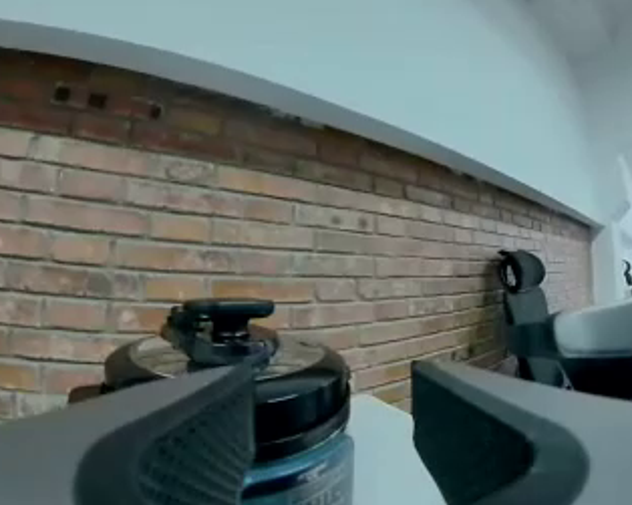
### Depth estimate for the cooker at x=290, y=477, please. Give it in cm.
around 19.3cm

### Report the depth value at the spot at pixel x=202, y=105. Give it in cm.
around 59.3cm

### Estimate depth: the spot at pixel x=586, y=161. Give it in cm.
around 171.6cm

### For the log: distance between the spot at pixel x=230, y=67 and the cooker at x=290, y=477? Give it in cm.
around 59.3cm

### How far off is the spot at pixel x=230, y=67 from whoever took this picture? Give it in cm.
around 48.7cm

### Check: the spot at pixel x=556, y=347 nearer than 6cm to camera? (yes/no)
no

